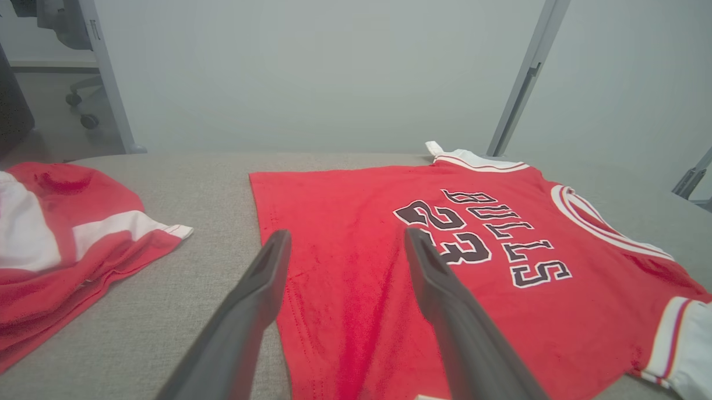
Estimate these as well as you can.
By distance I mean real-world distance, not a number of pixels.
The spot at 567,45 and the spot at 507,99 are 19.5 cm apart.
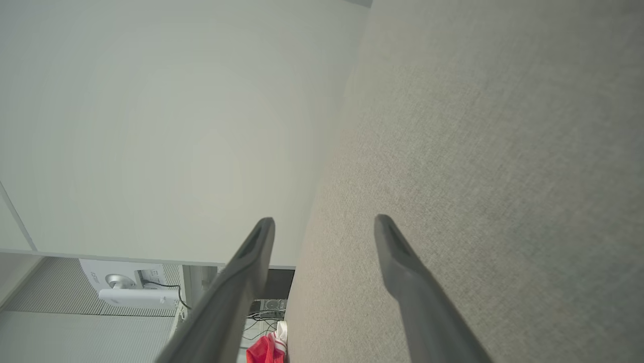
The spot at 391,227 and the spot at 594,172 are 7.6 cm apart.
